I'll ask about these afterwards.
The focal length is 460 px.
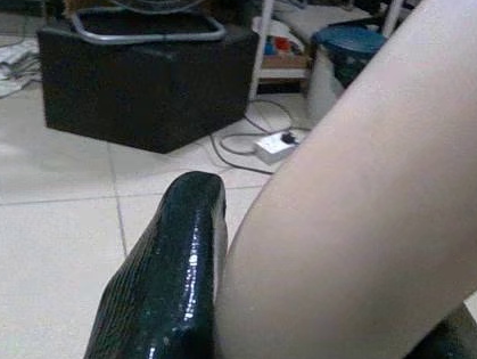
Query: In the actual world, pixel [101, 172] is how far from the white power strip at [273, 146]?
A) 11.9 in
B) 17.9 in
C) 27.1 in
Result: B) 17.9 in
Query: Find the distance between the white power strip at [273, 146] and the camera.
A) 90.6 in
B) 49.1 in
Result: B) 49.1 in
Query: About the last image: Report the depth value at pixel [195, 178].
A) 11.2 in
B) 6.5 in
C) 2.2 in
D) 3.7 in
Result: D) 3.7 in
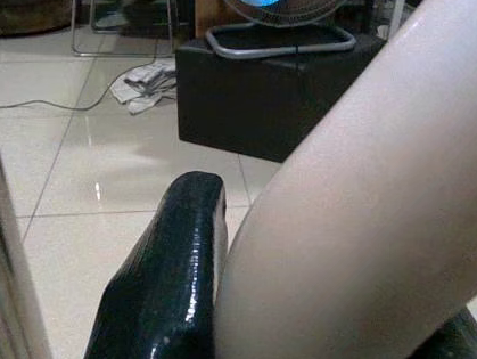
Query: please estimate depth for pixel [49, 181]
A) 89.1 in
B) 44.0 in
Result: B) 44.0 in
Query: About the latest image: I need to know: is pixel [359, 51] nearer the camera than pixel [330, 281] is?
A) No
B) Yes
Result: A) No
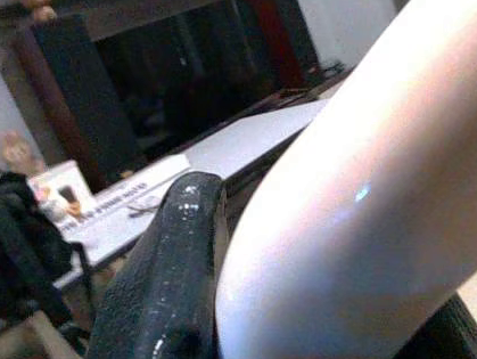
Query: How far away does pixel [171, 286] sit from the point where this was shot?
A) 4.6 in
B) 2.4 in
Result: B) 2.4 in
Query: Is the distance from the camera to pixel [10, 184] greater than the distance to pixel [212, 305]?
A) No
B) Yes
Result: B) Yes
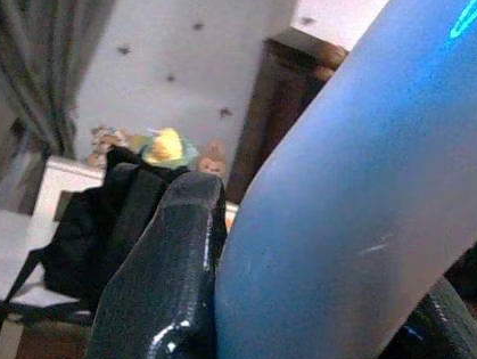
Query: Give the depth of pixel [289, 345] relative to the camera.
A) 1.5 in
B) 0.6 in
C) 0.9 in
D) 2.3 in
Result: D) 2.3 in
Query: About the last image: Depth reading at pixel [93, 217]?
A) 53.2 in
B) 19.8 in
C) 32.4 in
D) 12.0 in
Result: C) 32.4 in
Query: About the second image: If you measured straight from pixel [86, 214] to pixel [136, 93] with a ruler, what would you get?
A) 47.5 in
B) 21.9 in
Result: B) 21.9 in
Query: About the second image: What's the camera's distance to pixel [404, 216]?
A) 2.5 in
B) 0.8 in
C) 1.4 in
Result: A) 2.5 in
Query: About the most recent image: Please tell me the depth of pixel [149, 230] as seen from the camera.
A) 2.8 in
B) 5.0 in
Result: A) 2.8 in
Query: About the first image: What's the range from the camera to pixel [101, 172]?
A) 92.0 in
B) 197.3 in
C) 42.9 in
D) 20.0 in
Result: C) 42.9 in
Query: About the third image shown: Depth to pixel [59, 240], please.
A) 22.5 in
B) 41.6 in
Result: B) 41.6 in
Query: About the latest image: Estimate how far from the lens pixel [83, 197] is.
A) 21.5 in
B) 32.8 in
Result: B) 32.8 in
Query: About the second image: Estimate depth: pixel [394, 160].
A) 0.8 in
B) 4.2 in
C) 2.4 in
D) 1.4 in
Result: C) 2.4 in
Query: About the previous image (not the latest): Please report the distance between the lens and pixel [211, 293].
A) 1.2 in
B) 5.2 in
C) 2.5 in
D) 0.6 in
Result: C) 2.5 in
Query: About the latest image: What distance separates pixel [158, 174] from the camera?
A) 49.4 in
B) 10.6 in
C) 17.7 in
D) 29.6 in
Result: D) 29.6 in
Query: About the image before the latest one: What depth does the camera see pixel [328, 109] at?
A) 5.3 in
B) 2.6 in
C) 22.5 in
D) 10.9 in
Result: B) 2.6 in
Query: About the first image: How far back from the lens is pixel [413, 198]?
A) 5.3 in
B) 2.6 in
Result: B) 2.6 in
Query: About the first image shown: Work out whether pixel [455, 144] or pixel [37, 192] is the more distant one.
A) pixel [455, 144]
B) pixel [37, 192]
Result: B) pixel [37, 192]
